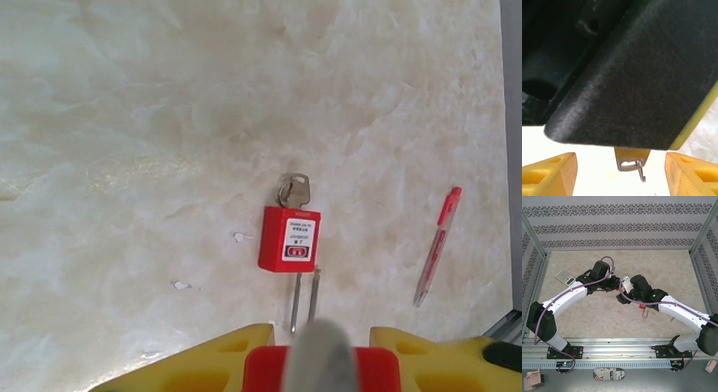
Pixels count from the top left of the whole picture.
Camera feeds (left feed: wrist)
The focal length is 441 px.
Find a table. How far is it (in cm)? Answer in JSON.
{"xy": [138, 85], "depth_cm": 25.5}
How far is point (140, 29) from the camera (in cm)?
25.5
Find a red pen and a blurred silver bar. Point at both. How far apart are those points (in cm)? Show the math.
Red pen: at (437, 243), depth ≈ 48.2 cm
Blurred silver bar: at (317, 380), depth ≈ 5.5 cm
Difference in the image plane ≈ 13.6 cm
Depth difference = 48.2 - 5.5 = 42.7 cm
Straight-line distance = √(difference in the image plane² + depth difference²) = √(13.6² + 42.7²) = 44.8 cm
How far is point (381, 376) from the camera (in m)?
0.062
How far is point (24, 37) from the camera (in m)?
0.215
